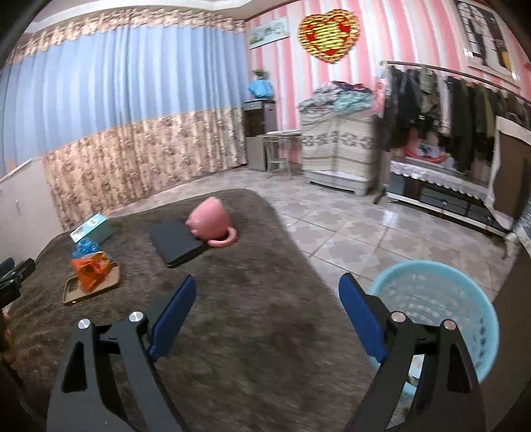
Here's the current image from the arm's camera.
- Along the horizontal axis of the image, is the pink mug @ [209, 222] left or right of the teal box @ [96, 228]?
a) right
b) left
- a
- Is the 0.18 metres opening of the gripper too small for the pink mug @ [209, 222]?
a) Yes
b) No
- b
